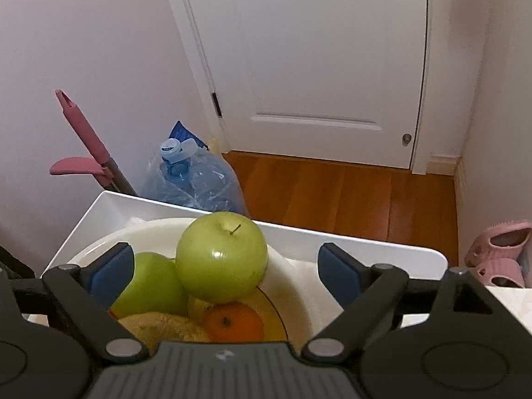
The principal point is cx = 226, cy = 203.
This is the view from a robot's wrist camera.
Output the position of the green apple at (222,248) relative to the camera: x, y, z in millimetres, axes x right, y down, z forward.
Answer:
(0, 43, 183)
